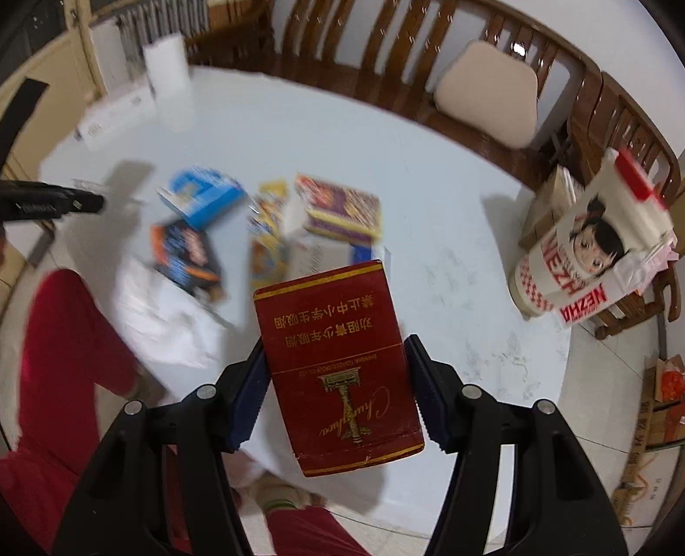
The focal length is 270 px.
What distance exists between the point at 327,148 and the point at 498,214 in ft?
0.807

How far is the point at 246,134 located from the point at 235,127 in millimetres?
33

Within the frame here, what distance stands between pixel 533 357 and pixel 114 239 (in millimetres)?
504

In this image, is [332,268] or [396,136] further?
[396,136]

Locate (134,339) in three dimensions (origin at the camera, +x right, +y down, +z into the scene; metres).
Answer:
(-0.204, 0.061, 0.200)

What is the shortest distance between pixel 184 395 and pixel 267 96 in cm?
47.0

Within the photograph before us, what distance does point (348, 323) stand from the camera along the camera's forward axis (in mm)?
103

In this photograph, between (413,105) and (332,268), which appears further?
(413,105)

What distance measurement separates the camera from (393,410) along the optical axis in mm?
97

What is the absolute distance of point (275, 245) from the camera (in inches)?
8.88

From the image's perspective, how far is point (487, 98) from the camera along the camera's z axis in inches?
28.35

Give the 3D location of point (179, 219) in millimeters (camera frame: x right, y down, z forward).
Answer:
(-164, -59, 230)

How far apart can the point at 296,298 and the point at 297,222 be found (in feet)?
0.517

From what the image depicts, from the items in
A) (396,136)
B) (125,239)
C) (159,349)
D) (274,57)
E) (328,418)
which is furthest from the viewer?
(274,57)

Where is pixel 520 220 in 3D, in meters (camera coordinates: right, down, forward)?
(0.253, -0.081, 0.313)

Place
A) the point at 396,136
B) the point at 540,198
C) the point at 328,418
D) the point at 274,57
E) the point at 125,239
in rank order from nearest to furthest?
the point at 328,418, the point at 125,239, the point at 540,198, the point at 396,136, the point at 274,57

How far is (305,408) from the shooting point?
0.319 ft

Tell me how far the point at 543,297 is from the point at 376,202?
0.650ft

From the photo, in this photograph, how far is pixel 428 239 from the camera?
0.277m

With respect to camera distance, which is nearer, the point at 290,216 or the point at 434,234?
the point at 290,216

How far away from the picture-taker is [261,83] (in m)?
0.410

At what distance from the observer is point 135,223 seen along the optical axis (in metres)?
0.251

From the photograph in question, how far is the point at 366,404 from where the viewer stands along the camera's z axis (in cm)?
9.8
